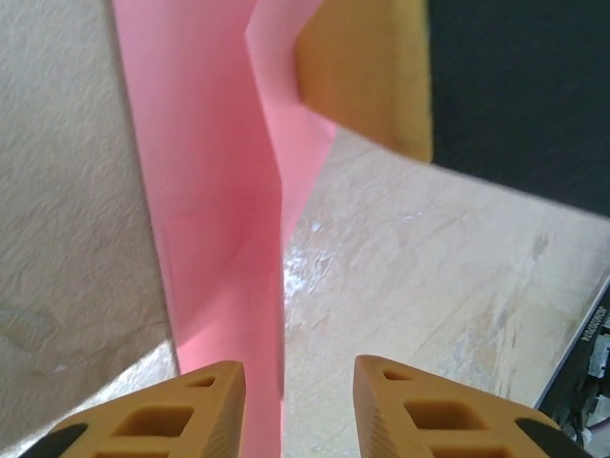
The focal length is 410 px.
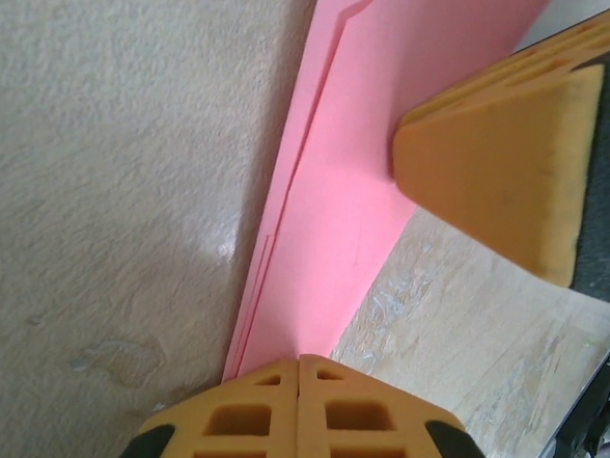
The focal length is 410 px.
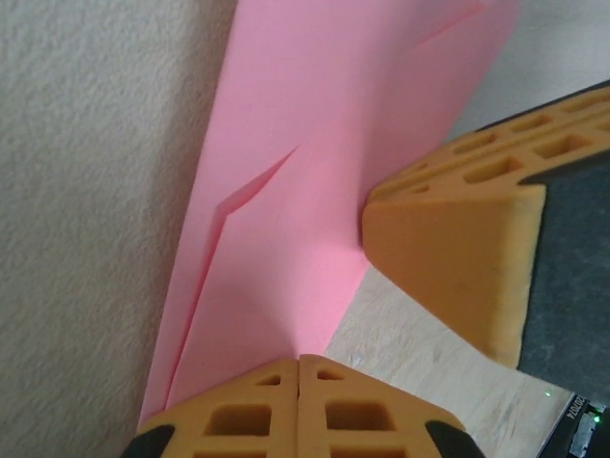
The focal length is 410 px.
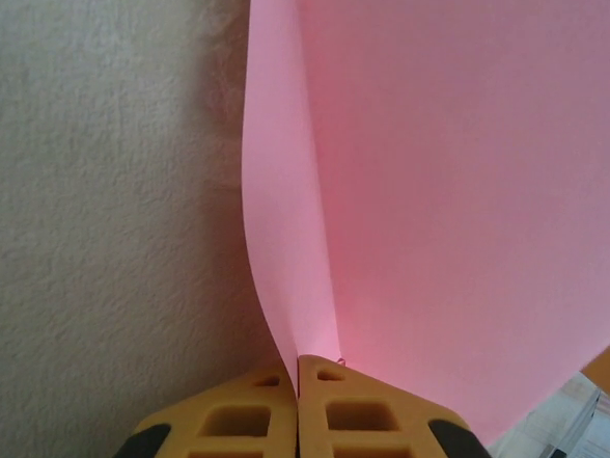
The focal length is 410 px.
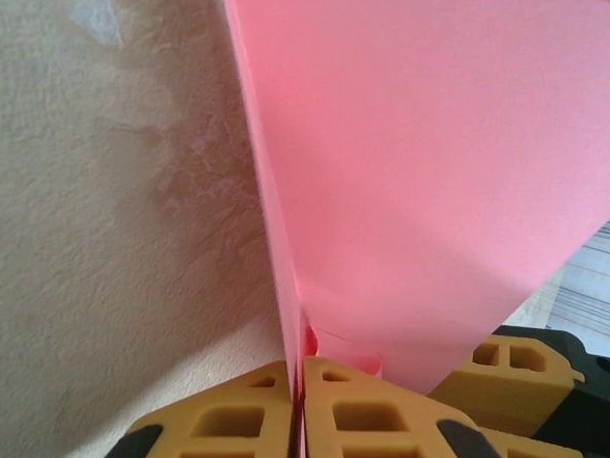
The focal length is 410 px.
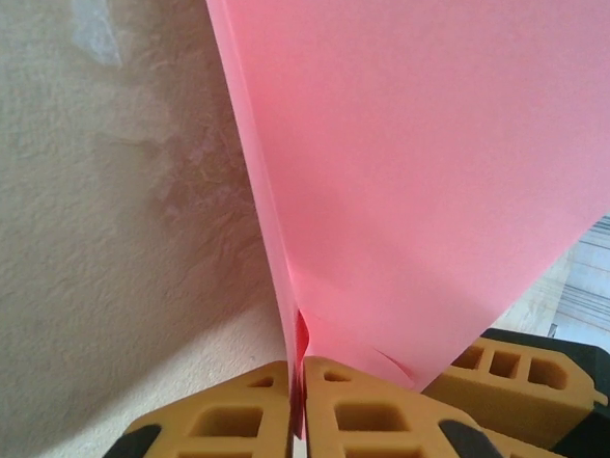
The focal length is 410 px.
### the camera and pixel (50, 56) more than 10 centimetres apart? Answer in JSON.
{"estimate": false}

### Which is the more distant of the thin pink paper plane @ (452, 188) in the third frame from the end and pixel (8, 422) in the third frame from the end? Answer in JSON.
{"estimate": "thin pink paper plane @ (452, 188) in the third frame from the end"}

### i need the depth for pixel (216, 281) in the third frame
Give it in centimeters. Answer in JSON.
{"estimate_cm": 7.2}

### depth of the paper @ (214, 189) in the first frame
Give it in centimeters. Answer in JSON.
{"estimate_cm": 10.7}

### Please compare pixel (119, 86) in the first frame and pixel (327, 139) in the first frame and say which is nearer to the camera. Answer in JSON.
{"estimate": "pixel (119, 86) in the first frame"}

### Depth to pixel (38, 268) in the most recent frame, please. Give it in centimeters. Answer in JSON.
{"estimate_cm": 6.7}

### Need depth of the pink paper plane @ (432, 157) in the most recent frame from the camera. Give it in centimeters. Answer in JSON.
{"estimate_cm": 9.2}

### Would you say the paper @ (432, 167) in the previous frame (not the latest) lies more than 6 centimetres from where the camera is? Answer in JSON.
{"estimate": true}

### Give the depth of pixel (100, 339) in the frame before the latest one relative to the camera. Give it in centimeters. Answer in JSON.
{"estimate_cm": 7.7}

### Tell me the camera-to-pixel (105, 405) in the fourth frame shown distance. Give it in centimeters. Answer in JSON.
{"estimate_cm": 7.2}

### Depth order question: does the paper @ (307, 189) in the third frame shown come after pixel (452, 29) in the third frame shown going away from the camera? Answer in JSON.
{"estimate": false}

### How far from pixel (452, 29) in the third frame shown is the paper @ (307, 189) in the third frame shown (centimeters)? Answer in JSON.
{"estimate_cm": 5.9}

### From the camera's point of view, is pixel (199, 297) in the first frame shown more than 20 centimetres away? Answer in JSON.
{"estimate": false}

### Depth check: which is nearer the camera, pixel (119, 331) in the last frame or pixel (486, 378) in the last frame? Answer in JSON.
{"estimate": "pixel (119, 331) in the last frame"}

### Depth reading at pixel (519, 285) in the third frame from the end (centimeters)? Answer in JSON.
{"estimate_cm": 11.3}

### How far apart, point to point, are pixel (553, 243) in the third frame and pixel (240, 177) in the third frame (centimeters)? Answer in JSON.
{"estimate_cm": 5.2}

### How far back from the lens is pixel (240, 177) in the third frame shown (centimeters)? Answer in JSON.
{"estimate_cm": 7.0}

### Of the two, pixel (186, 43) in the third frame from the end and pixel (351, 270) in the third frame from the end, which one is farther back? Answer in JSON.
{"estimate": "pixel (351, 270) in the third frame from the end"}

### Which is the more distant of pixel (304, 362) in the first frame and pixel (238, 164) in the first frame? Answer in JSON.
{"estimate": "pixel (304, 362) in the first frame"}

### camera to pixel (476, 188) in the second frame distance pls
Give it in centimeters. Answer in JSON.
{"estimate_cm": 7.5}

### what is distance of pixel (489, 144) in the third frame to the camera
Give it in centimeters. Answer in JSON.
{"estimate_cm": 9.1}

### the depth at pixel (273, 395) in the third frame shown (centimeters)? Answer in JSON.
{"estimate_cm": 7.3}

